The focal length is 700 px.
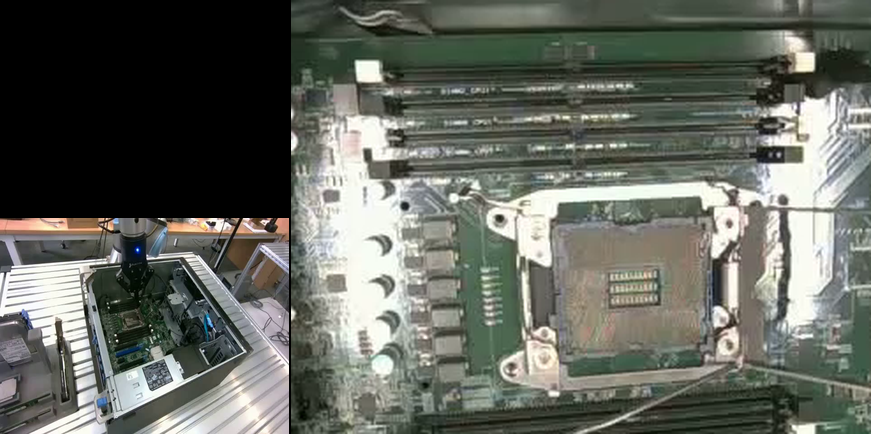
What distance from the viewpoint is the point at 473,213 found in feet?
0.822

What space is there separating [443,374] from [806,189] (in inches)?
5.92

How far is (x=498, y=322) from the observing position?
0.834 feet

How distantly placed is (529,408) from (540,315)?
0.120ft

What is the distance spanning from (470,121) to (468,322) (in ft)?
0.233

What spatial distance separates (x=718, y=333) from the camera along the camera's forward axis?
25.7 cm

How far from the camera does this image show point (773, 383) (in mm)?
263

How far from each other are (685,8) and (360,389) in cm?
17.3

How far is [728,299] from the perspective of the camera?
0.844ft

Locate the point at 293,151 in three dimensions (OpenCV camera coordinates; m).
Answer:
(-0.096, -0.021, 0.246)

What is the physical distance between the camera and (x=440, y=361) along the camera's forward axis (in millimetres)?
253

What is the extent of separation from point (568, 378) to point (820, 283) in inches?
4.07

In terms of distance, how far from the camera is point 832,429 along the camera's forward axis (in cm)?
26.8

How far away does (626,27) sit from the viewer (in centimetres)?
24.8

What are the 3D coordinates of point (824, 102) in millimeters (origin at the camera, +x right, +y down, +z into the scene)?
(89, -42, 255)

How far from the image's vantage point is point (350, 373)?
254mm

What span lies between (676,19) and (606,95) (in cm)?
3.5

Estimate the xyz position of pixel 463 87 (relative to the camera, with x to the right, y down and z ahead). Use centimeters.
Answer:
(-3.9, -4.3, 24.7)
